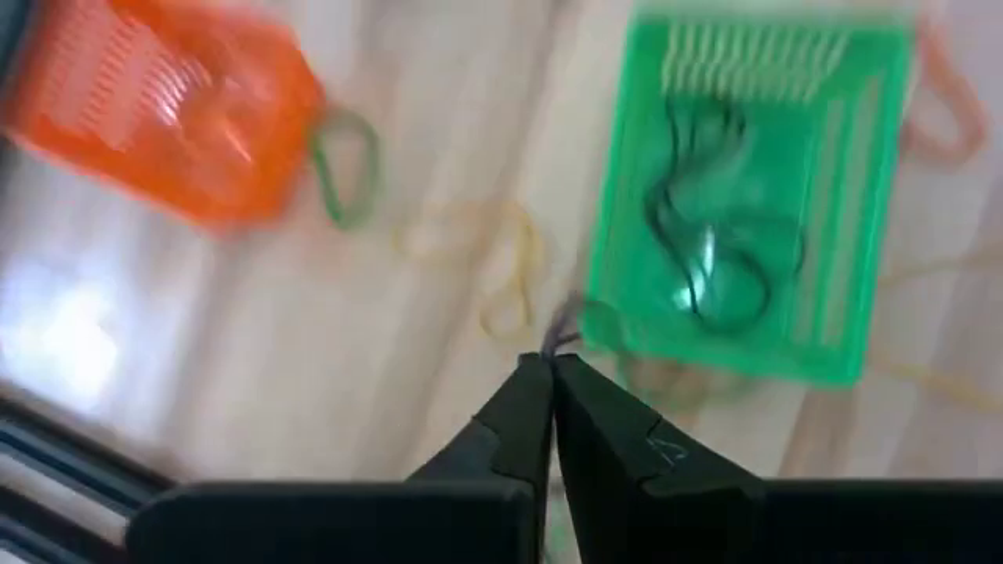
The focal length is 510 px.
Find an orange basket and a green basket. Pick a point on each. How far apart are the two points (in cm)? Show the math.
Orange basket: at (168, 93), depth ≈ 32.9 cm
Green basket: at (809, 71), depth ≈ 23.3 cm
Offset in the image plane ≈ 36.2 cm
Depth offset = 32.9 - 23.3 = 9.6 cm
Total distance = √(offset in the image plane² + depth offset²) = √(36.2² + 9.6²) = 37.5 cm
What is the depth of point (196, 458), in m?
0.316
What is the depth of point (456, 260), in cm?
29.1
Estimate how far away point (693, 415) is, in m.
0.264
